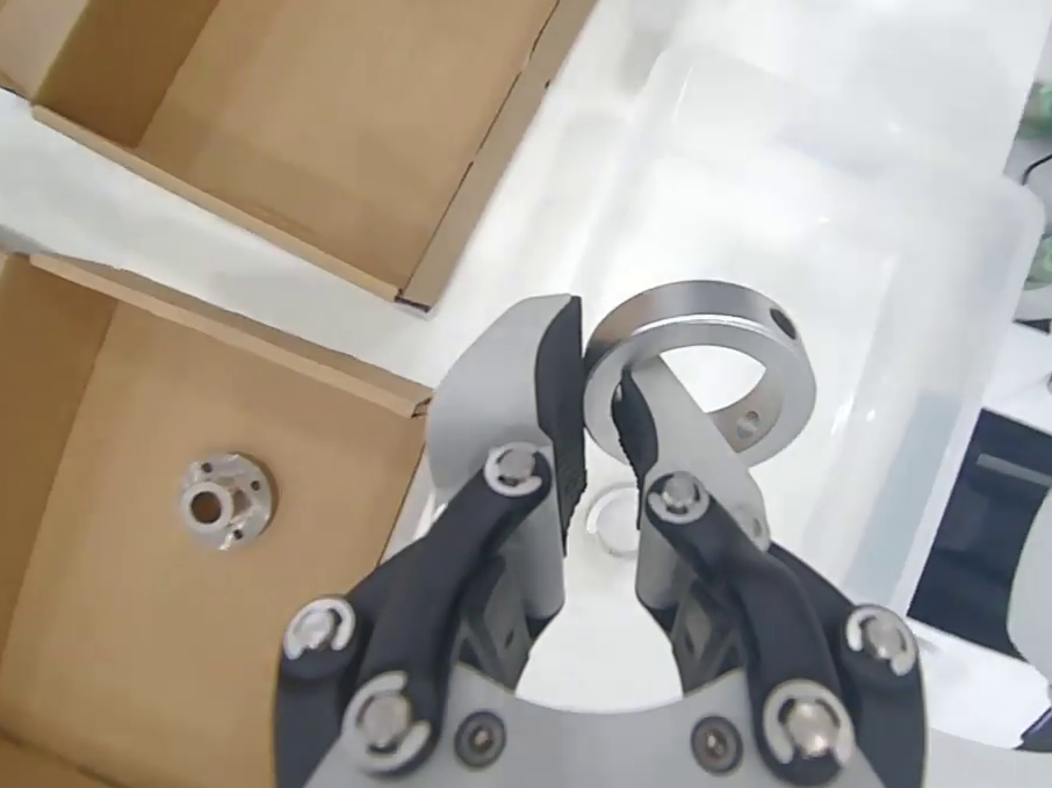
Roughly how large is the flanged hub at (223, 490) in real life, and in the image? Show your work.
Actual size ≈ 5.4 cm
Edge pixels: (208, 455), (245, 541)
Size in the image = √((245 − 208)² + (541 − 455)²) = 94 px
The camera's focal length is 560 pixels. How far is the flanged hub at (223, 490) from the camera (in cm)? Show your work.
Depth = focal length × actual size ÷ size in the image = 560 × 5.4 ÷ 94 = 32.2 cm
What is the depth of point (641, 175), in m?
0.341
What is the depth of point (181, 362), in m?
0.320
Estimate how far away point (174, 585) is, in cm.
31.7
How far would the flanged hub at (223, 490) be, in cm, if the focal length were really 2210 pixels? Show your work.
Depth = focal length × actual size ÷ size in the image = 2210 × 5.4 ÷ 94 = 127.0 cm
